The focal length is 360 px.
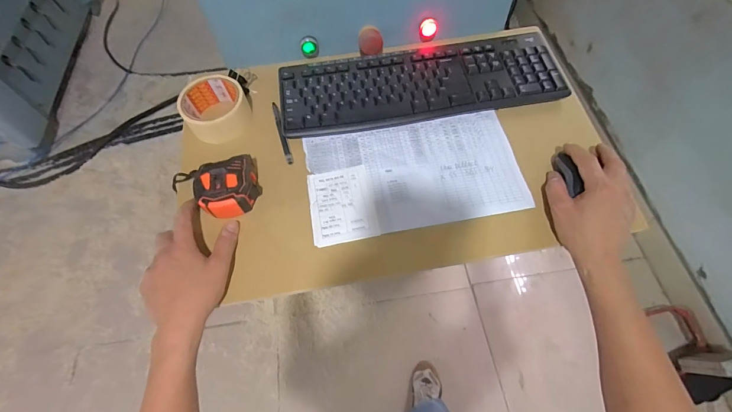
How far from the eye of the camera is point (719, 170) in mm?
1133

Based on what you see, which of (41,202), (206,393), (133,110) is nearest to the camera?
(206,393)

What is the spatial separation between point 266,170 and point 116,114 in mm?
1977

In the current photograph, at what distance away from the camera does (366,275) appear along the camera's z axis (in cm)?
47.8

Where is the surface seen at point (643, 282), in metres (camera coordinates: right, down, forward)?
(1.101, 0.302, 1.443)

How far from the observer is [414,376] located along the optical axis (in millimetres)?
1315

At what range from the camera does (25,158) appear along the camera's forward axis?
1.826 metres

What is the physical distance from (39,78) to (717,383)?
3108 mm

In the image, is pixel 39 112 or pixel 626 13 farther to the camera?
pixel 39 112

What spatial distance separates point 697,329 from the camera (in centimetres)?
127.2

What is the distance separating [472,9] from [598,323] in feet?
1.719

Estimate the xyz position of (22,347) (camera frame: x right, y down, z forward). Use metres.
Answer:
(-1.374, 0.564, 1.451)

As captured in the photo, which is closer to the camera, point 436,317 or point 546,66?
point 546,66

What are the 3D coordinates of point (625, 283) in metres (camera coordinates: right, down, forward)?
(0.281, 0.084, 0.393)

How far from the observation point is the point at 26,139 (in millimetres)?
1820

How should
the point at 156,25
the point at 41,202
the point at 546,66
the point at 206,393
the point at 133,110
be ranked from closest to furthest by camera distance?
the point at 546,66, the point at 206,393, the point at 41,202, the point at 133,110, the point at 156,25

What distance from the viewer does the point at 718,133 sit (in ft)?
3.663

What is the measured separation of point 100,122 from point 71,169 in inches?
11.93

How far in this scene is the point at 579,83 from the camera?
170.6 centimetres

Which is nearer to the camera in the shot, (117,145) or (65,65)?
(117,145)

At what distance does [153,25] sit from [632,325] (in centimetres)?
272.5

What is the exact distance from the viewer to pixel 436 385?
50.75 inches

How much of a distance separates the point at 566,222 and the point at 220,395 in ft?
4.647
